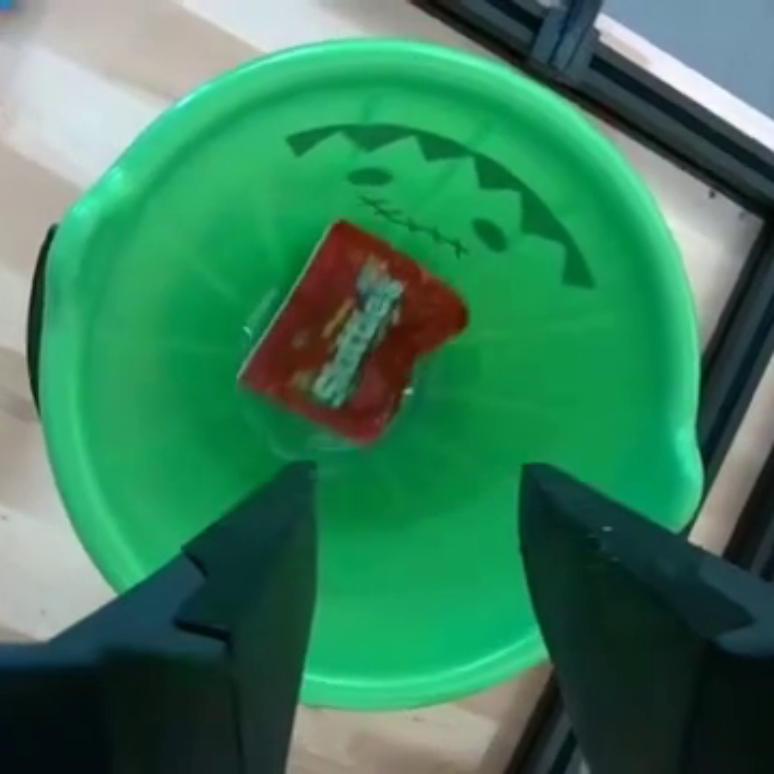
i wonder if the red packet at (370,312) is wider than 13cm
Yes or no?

No

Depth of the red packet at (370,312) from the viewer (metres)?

0.292

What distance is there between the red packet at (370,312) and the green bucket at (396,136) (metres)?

0.097

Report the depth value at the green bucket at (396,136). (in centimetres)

20.5

